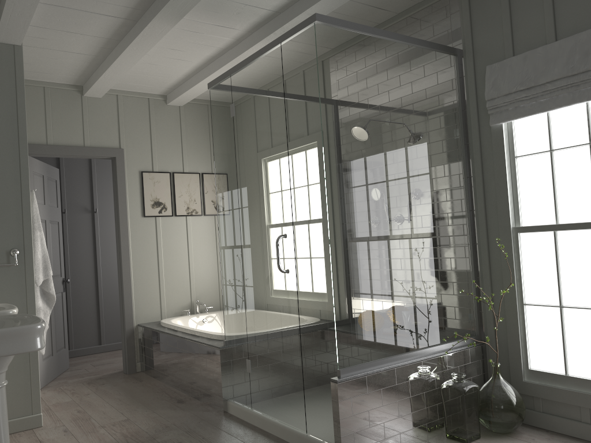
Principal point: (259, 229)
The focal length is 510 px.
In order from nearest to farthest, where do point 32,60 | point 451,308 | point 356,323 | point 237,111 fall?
1. point 356,323
2. point 451,308
3. point 237,111
4. point 32,60

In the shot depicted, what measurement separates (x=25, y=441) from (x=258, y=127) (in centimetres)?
250

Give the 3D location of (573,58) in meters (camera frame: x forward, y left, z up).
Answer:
(2.70, -1.66, 0.91)

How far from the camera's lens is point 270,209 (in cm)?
310

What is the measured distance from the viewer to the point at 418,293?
2.99 metres

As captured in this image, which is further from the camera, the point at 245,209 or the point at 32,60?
the point at 32,60

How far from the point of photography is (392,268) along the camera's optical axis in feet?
9.49

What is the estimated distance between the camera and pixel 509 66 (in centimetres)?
301

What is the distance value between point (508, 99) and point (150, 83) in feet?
10.6

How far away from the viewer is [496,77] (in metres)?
3.07

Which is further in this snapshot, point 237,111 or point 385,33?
point 237,111

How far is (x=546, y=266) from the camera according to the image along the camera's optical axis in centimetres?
292

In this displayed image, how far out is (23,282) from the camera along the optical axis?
355 centimetres

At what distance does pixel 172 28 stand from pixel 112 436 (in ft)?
9.35

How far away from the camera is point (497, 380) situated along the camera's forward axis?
2.93 metres

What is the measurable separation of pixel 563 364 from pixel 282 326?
1.59 meters

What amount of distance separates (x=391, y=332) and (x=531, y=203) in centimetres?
115

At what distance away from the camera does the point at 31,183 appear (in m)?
4.63

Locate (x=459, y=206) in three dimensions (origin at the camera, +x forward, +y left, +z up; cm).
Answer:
(326, -128, 15)

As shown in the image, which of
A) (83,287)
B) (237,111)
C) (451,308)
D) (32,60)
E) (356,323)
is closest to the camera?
(356,323)

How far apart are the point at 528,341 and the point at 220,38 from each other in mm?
3013

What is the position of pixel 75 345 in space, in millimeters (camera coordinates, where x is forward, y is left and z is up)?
(5930, 2146, -1346)

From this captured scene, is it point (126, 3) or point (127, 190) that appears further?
point (127, 190)
